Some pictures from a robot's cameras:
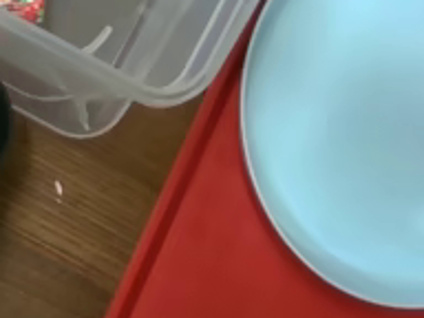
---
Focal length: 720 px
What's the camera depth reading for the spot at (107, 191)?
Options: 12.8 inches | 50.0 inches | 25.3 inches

12.8 inches

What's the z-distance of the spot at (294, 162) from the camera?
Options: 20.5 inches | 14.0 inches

14.0 inches

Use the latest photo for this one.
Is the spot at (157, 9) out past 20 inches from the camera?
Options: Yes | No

No

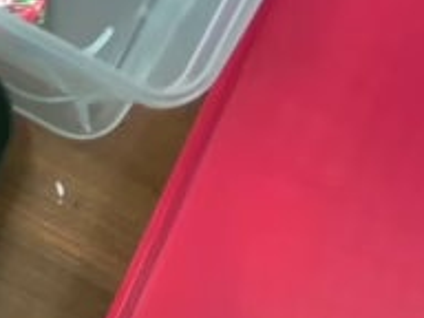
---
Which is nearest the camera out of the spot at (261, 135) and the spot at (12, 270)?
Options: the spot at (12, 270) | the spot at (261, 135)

the spot at (12, 270)

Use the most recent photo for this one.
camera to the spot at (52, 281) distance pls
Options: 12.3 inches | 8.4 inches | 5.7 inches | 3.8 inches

12.3 inches

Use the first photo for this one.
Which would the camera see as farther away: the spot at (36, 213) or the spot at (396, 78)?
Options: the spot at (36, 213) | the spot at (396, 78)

the spot at (396, 78)

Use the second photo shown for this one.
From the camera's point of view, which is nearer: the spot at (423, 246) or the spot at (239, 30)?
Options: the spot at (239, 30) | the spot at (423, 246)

the spot at (239, 30)

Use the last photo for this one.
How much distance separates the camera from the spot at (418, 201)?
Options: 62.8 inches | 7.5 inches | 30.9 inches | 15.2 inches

15.2 inches

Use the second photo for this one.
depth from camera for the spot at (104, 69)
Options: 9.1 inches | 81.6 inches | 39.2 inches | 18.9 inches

9.1 inches

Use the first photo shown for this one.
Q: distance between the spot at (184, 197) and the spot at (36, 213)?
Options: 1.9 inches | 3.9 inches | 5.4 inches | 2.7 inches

2.7 inches

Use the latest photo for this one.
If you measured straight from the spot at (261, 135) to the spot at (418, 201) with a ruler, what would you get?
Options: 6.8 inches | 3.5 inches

3.5 inches

